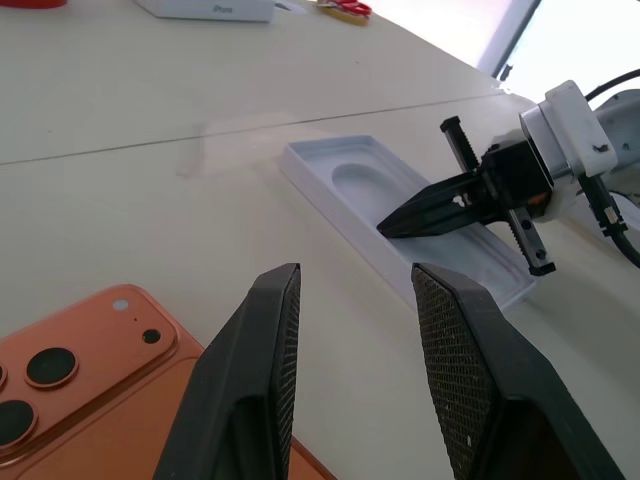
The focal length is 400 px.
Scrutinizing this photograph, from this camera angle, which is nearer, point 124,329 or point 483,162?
point 124,329

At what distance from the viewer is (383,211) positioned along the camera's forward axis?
0.298 m

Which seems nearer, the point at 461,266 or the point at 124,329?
the point at 124,329

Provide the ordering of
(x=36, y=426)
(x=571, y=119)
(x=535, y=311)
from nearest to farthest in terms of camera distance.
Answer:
(x=36, y=426), (x=571, y=119), (x=535, y=311)

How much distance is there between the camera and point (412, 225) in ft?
0.841

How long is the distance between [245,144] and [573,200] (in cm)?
23.9

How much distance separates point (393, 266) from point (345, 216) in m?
0.047

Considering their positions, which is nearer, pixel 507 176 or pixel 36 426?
pixel 36 426

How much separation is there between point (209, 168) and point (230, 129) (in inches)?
2.52

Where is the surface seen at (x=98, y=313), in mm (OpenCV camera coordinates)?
(-87, 28, 154)

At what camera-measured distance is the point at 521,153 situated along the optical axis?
0.801ft

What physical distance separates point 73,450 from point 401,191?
26.9 centimetres

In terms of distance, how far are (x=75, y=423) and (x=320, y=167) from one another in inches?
9.09

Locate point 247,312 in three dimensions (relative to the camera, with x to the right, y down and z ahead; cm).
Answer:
(-1.3, 1.3, 7.2)

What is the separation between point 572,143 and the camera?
7.79 inches

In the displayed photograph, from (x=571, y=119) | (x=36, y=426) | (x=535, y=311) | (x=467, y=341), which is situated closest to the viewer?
(x=467, y=341)

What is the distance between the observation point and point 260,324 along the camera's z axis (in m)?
0.069

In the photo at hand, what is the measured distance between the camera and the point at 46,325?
144mm

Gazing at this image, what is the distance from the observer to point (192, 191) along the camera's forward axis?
0.848ft

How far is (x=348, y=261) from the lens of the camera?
0.252m

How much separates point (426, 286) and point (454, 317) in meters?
0.019

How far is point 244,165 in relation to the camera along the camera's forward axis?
0.298m

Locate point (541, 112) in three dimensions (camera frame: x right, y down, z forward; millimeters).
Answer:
(118, -69, 208)
